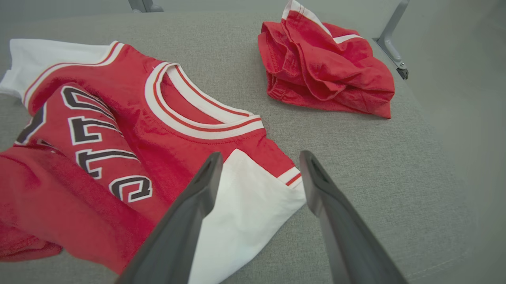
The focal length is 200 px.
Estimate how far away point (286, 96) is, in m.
0.222
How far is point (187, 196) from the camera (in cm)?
7.3
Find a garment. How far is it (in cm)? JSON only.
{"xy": [327, 76], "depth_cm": 19.9}
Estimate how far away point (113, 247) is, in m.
0.133
